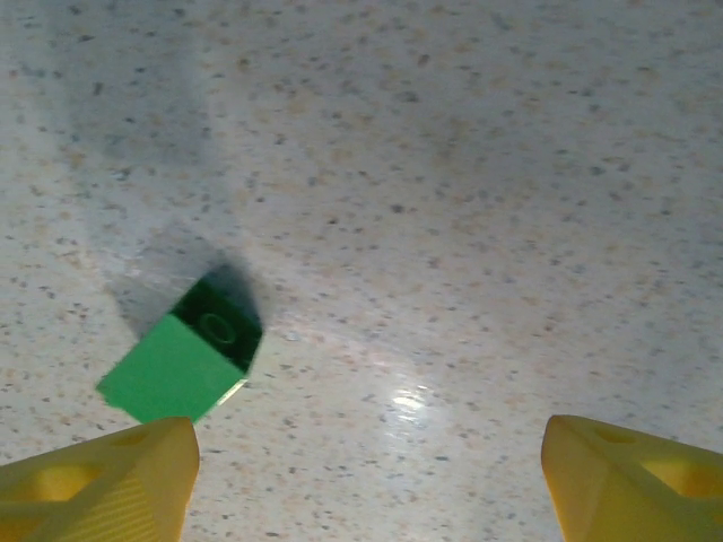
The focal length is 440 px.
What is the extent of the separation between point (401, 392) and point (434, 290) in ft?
0.148

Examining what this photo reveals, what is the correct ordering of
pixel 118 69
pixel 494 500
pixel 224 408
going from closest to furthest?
pixel 118 69
pixel 224 408
pixel 494 500

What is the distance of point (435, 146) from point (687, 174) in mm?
91

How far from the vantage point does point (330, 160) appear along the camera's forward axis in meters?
0.149

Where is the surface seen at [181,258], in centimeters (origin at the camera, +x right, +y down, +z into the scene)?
(-6.5, -0.6, 15.8)

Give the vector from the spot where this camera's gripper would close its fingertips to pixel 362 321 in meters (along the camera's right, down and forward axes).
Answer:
(-0.002, -0.017, 0.075)

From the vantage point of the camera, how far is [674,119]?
0.149 m

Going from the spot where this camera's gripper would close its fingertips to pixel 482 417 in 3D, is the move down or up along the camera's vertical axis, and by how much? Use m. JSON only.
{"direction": "down", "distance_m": 0.025}

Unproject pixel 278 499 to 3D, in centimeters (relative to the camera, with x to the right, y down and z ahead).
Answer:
(-3.7, 9.8, 19.3)

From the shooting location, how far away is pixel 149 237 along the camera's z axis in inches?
6.10

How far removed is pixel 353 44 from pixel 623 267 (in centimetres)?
12.6

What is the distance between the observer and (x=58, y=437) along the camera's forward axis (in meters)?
0.178

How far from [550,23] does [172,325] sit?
0.151 metres

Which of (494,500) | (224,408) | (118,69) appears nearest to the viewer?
(118,69)

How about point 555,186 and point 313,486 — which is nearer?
point 555,186

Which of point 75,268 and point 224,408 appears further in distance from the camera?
point 224,408

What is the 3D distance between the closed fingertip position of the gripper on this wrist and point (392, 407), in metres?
0.090

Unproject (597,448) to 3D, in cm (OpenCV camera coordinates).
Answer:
(3.9, 2.9, 7.4)

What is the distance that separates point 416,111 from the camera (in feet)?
0.477

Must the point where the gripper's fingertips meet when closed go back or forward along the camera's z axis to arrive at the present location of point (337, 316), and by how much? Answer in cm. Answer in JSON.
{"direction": "forward", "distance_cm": 7.4}

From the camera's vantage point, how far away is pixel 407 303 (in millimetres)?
167

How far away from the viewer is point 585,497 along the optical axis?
3.05 inches

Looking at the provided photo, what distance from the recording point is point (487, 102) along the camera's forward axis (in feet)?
0.477

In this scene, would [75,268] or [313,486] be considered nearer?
[75,268]

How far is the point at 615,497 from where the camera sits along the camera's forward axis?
2.71 inches

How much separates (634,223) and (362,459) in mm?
142
